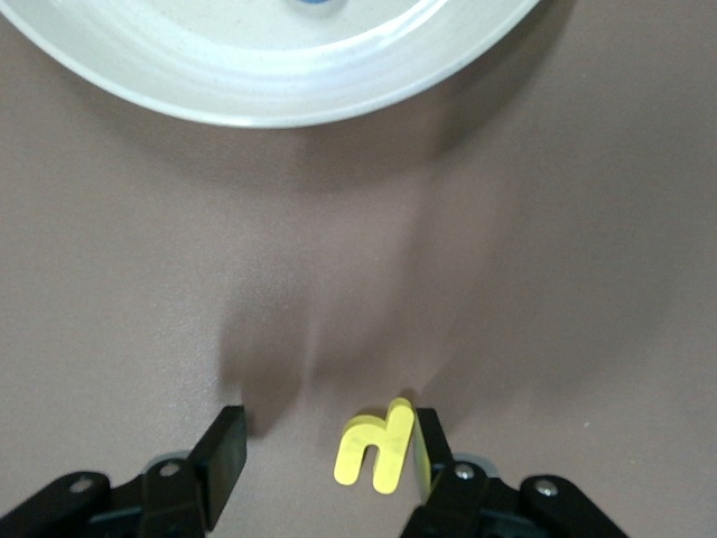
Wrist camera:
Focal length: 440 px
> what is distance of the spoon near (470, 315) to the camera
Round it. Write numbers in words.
no spoon in this image
> Tell me the distance from the viewpoint to the spot at pixel (22, 510). Round it. Write numbers in words.
ten centimetres
> Report the depth value at the spot at pixel (413, 501). Round it. Write numbers in words.
sixteen centimetres
